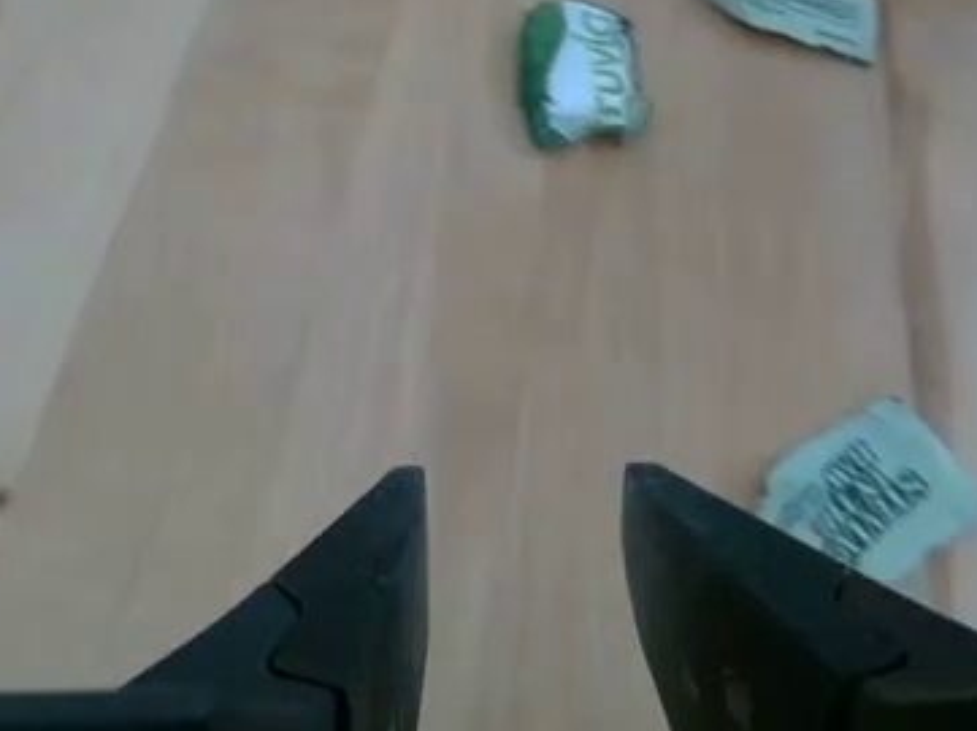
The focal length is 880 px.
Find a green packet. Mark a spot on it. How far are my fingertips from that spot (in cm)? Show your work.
Where the fingertips would meet: at (518, 492), depth ≈ 11.0 cm
Green packet: at (583, 101), depth ≈ 21.9 cm
Ahead = object depth - fingertip depth = 21.9 - 11.0 = 10.9 cm
Right of the fingertips ≈ 2.6 cm
Down from the fingertips ≈ -7.8 cm
Total distance = sqrt(ahead^2 + right^2 + down^2) = sqrt(10.9^2 + 2.6^2 + (-7.8)^2) = 13.7 cm
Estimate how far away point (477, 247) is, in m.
0.203
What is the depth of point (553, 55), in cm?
22.3
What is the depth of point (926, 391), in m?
0.203
